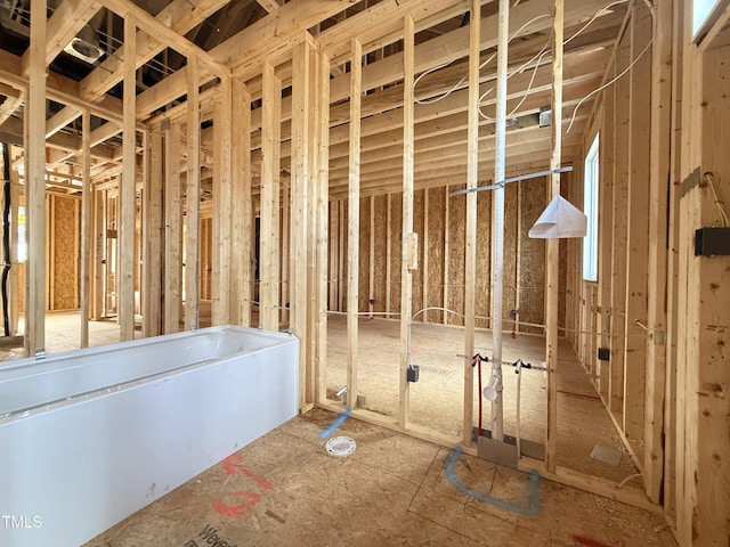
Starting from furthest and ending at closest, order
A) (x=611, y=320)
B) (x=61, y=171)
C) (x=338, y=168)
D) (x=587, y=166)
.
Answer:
1. (x=61, y=171)
2. (x=338, y=168)
3. (x=587, y=166)
4. (x=611, y=320)

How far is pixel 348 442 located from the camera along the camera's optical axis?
2.02 m

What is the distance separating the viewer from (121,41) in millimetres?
3357

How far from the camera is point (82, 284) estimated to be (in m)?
3.44

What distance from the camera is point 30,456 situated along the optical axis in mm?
1101

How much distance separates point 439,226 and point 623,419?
4.62 metres

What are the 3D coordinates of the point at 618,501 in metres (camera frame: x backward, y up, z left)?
(-1.54, -1.17, -1.30)

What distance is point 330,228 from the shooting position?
7680 millimetres

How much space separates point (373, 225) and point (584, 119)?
4.25 meters

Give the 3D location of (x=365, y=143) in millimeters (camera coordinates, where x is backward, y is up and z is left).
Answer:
(-4602, 1993, -9)

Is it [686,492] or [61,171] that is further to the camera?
[61,171]

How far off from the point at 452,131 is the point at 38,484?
4659mm

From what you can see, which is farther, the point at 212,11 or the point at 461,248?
the point at 461,248

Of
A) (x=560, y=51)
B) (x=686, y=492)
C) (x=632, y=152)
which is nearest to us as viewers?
(x=686, y=492)

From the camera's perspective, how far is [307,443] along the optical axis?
6.58ft

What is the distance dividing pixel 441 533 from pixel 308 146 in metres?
2.60

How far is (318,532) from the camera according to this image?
1.33 m

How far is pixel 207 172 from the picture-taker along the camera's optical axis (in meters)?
5.89

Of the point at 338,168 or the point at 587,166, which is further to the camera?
the point at 338,168

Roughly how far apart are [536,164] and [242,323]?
5373 millimetres

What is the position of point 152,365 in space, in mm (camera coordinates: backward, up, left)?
(-2215, -674, 1562)

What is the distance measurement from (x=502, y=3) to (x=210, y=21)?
3230 millimetres

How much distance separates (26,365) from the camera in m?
1.62
